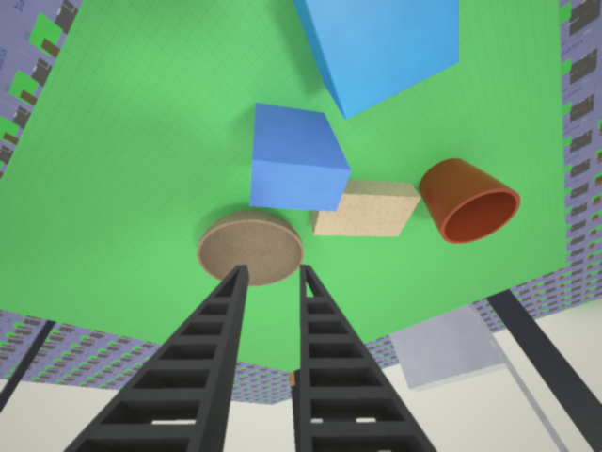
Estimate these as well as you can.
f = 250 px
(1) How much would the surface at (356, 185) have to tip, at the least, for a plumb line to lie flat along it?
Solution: ~0°
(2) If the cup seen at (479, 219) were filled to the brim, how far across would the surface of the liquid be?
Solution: ~7cm
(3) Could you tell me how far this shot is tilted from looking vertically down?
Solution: ~45°
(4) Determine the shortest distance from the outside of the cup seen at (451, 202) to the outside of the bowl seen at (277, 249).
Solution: ~16cm
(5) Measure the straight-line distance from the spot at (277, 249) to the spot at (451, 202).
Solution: ~23cm
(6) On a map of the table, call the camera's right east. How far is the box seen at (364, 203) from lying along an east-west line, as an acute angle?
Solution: ~8°
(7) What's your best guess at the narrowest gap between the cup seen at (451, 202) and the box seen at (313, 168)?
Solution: ~14cm
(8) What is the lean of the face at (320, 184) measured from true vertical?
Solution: ~90°
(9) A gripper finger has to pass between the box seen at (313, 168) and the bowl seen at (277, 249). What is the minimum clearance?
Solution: ~7cm
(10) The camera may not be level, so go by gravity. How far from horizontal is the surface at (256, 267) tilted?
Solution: ~58°
